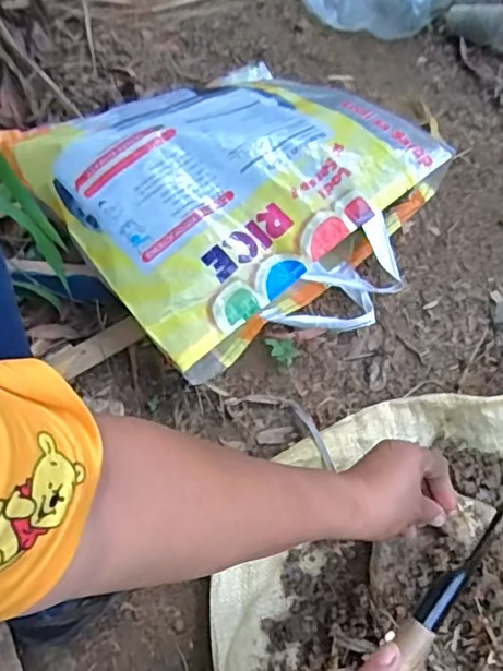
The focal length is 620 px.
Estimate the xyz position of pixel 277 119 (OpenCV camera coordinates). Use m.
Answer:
(0.031, -0.250, 0.721)

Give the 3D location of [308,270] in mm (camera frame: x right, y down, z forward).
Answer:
(60, -69, 653)

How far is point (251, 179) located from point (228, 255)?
0.09 m

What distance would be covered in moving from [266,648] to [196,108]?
1.919ft

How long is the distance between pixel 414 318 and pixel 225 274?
0.23 m

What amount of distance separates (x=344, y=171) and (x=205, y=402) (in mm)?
293

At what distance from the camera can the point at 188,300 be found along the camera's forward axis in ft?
2.12

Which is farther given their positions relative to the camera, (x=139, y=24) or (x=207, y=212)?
(x=139, y=24)

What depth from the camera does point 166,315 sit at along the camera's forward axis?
2.098ft

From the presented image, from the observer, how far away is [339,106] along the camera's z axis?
2.473ft

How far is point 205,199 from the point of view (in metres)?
0.68

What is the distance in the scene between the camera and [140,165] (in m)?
0.68

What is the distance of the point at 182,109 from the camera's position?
28.90 inches

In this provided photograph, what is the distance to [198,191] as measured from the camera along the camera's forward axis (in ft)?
2.22

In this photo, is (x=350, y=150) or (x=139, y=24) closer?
(x=350, y=150)

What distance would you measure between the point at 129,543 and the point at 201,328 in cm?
33.4

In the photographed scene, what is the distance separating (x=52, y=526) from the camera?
27.1 cm

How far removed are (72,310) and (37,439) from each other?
533mm

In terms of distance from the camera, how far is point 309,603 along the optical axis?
0.57 m

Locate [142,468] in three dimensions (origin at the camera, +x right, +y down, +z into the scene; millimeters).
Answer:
(-56, 69, 325)

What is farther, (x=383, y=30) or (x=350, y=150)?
(x=383, y=30)
